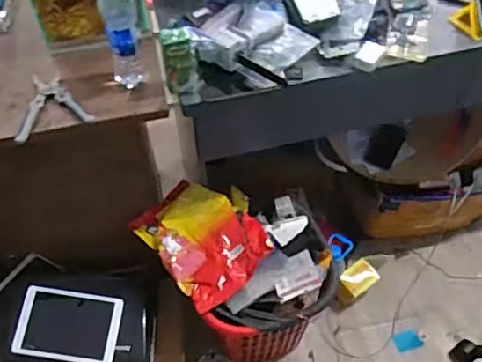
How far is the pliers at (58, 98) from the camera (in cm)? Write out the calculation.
Opposite edges: (21, 122), (95, 121)
Physical size parallel to the image plane ≈ 13.7 cm
Size in the image = √((95 - 21)² + (122 - 121)²) = 74 px
Focal length ≈ 550 px
Depth = focal length × physical size / size in the image = 550 × 13.7 / 74 = 101.8 cm
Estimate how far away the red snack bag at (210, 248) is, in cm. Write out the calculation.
Opposite edges: (169, 192), (244, 286)
Physical size parallel to the image plane ≈ 27.1 cm
Size in the image = √((244 - 169)² + (286 - 192)²) = 120 px
Depth = focal length × physical size / size in the image = 550 × 27.1 / 120 = 124.2 cm
